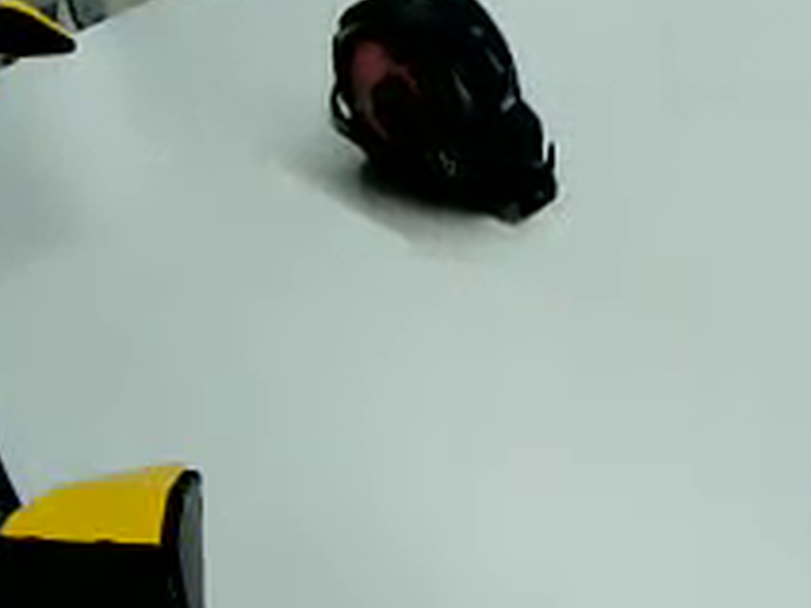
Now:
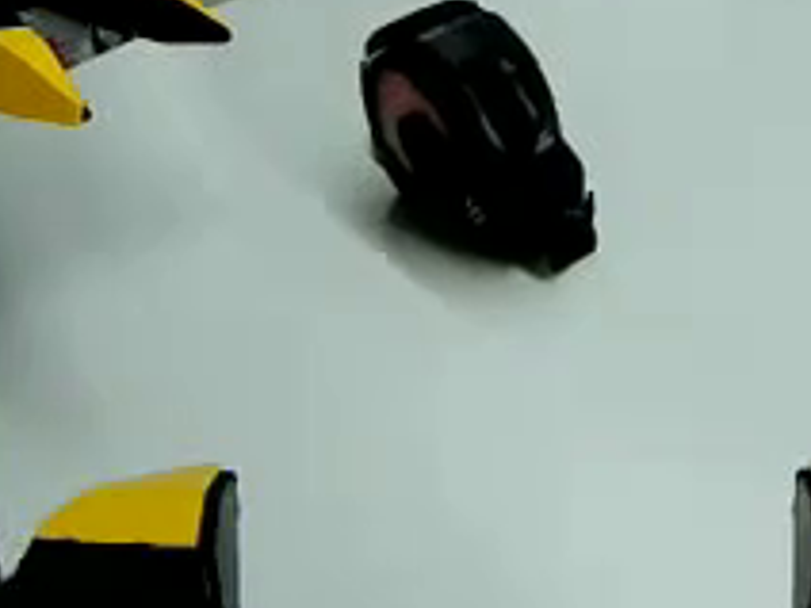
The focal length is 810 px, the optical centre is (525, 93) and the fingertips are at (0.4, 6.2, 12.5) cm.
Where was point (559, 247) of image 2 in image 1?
[526, 195]
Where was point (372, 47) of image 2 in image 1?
[347, 21]
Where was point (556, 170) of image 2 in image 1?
[520, 126]
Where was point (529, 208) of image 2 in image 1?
[497, 162]
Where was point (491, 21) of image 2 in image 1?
out of view
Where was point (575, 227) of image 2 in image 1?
[539, 177]
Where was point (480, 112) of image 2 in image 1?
[452, 73]
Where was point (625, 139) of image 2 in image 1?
[567, 113]
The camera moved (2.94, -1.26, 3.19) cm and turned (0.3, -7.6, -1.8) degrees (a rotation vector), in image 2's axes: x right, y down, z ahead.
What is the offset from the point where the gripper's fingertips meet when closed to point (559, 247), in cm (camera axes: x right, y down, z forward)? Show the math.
Match in image 1: (526, 195)
Lens distortion: small
With the camera's turn undone = (526, 195) rotated by (-0.3, 7.6, 1.8) degrees = (631, 202)
Shift in x = 631 - 559 = 72 px
Pixels from centre = 631 - 525 = 106 px
Depth = (focal length × move right - pixels from centre × move ahead) / shift = (810 × 2.94 - 106 × 3.19) / 72 = (2381.4 - 338.14) / 72 = 2043.26 / 72 = 28.4 cm
Right of the camera = (x - centre x) × depth / focal length = (559 - 525) × 28.4 / 810 = 1.2 cm
Down from the camera = (y - centre y) × depth / focal length = (247 - 93) × 28.4 / 810 = 5.4 cm
From the fingertips = (right, down, depth) - fingertips = (1.2, 5.4, 28.4) - (0.4, 6.2, 12.5) = (0.8, -0.8, 15.9) cm
Between the fingers? no
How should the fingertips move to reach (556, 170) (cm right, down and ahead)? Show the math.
Match in image 1: (520, 126)
Lens distortion: small
With the camera's turn undone = (520, 126) rotated by (-0.3, 7.6, 1.8) degrees = (627, 132)
Shift in x = 627 - 556 = 71 px
Pixels from centre = 627 - 525 = 102 px
Depth = (focal length × move right - pixels from centre × move ahead) / shift = (810 × 2.94 - 102 × 3.19) / 71 = (2381.4 - 325.38) / 71 = 2056.02 / 71 = 29.0 cm
Right of the camera = (x - centre x) × depth / focal length = (556 - 525) × 29.0 / 810 = 1.1 cm
Down from the camera = (y - centre y) × depth / focal length = (170 - 93) × 29.0 / 810 = 2.8 cm
From the fingertips = (right, down, depth) - fingertips = (1.1, 2.8, 29.0) - (0.4, 6.2, 12.5) = (0.7, -3.4, 16.5) cm
Between the fingers? no
